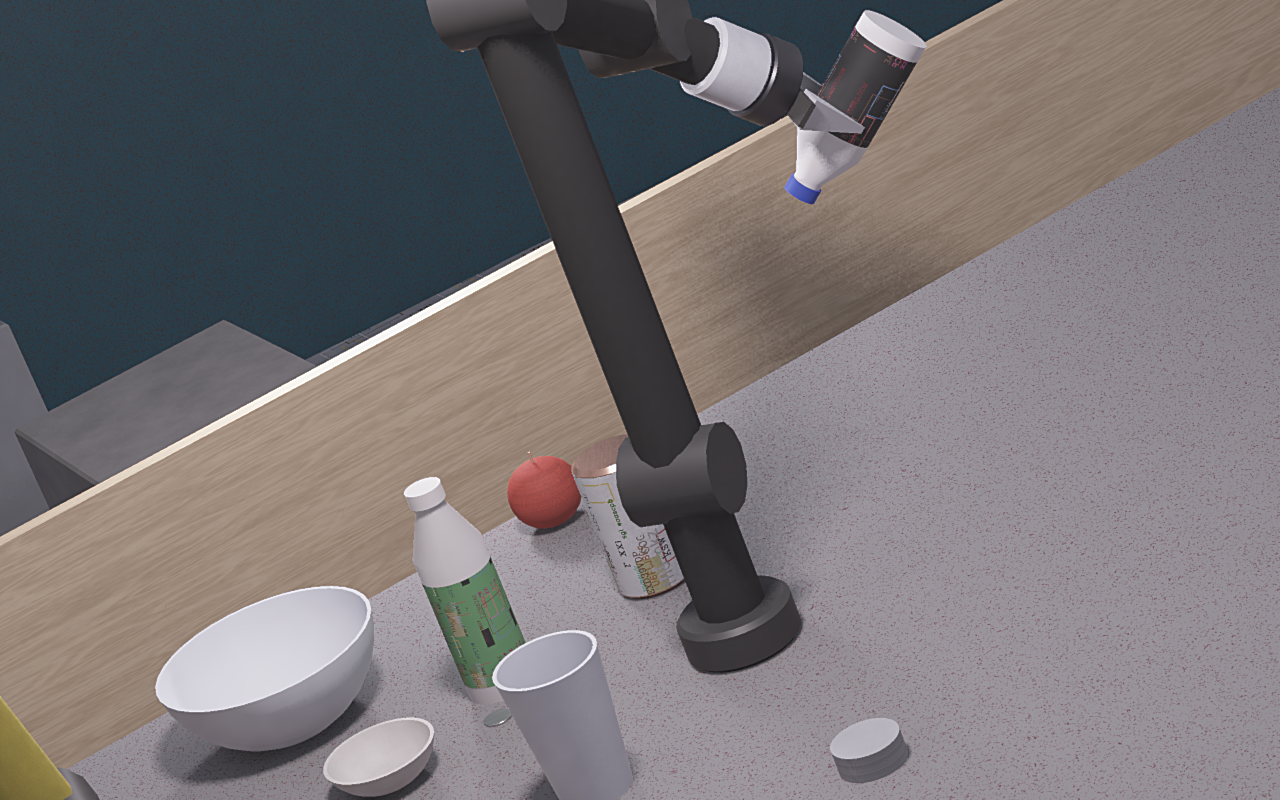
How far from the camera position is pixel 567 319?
11.466ft

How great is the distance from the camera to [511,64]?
8.619 ft

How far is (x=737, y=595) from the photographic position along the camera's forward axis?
9.187 feet

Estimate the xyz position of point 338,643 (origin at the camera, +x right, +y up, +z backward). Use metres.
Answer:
(-0.250, -0.202, -3.032)

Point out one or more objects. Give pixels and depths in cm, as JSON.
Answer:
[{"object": "bottle", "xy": [462, 589], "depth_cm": 285.9}]

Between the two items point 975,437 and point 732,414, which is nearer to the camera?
point 975,437

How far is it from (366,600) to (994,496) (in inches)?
20.39

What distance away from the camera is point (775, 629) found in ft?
9.184

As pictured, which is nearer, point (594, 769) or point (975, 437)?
point (594, 769)

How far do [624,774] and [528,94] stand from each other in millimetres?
505

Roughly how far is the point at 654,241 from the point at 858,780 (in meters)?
1.036

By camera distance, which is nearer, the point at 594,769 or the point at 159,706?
the point at 594,769

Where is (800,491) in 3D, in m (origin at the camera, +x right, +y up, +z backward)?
(0.135, -0.077, -3.058)

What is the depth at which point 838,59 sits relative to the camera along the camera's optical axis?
3172mm

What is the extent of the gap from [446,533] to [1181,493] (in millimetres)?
571

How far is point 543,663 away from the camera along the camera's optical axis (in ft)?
8.891

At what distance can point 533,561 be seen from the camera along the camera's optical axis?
3116 mm

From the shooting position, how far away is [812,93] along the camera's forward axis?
3126 mm
